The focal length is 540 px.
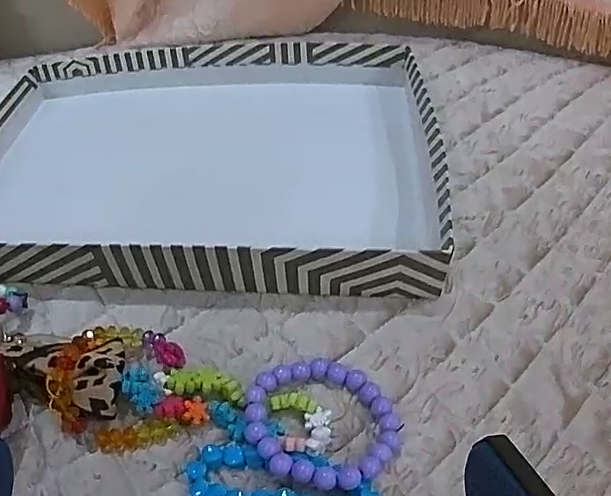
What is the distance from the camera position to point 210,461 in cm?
20.7

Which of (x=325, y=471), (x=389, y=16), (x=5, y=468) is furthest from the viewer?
(x=389, y=16)

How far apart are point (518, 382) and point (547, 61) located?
371 mm

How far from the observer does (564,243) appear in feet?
1.004

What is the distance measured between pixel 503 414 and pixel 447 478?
1.67 inches

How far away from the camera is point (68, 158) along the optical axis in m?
0.376

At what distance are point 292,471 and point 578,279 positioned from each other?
0.648ft

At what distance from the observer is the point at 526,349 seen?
0.255 metres

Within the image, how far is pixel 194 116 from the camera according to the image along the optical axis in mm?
405

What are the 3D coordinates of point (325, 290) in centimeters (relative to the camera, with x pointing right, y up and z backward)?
(1.0, -2.2, -27.6)

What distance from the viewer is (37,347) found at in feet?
0.747

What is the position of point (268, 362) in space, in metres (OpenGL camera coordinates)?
(-0.017, -0.054, -0.251)

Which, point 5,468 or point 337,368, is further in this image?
point 337,368

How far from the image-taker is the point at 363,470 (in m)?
0.199

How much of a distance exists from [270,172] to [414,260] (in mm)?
134

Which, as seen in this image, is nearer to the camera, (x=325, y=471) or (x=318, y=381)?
(x=325, y=471)

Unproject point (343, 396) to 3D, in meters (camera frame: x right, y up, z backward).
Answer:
(0.018, -0.067, -0.240)

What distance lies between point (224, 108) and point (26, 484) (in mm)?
305

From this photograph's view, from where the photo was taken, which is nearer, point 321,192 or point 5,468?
point 5,468

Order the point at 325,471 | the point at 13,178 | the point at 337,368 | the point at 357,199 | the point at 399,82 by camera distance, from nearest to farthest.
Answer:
the point at 325,471 → the point at 337,368 → the point at 357,199 → the point at 13,178 → the point at 399,82

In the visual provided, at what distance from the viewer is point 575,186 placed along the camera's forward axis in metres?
0.343

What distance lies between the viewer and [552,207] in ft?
1.078

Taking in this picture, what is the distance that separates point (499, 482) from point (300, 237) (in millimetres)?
225
